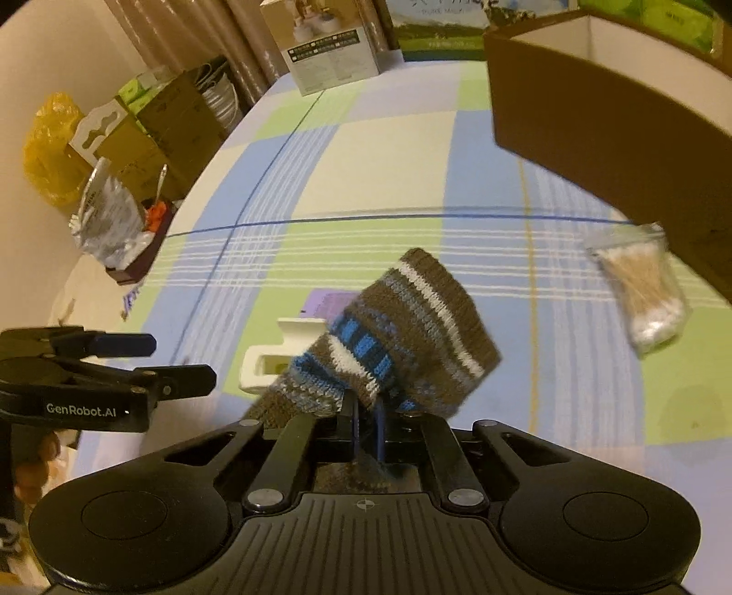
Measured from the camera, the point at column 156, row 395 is 14 centimetres away.
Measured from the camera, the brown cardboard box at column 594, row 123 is 18 centimetres away.
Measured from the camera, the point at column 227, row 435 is 8 centimetres away.
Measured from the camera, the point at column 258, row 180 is 38 centimetres away.
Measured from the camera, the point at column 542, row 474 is 6 centimetres away.
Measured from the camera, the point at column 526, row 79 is 20 centimetres away.
